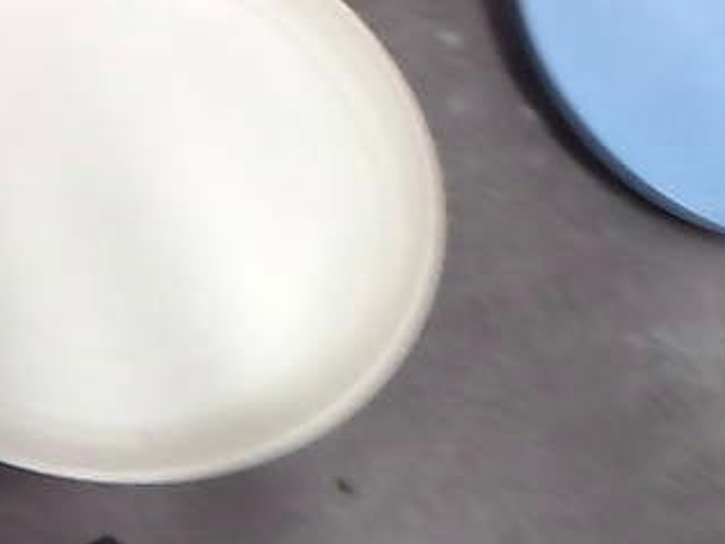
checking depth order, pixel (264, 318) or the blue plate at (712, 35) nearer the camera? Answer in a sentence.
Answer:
It looks like pixel (264, 318) is nearer.
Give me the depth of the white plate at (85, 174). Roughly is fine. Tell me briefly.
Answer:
Roughly 34 cm.
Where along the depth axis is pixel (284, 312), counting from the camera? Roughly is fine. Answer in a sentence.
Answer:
It's 35 cm away.
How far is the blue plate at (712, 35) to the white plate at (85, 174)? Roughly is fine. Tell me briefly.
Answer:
29 cm
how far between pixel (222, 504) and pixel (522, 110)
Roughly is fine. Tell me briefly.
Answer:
Estimated: 20 cm.
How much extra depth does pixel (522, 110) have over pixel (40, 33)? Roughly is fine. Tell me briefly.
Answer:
Roughly 6 cm farther from the camera.
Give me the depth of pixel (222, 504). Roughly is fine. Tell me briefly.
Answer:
31 cm or so.
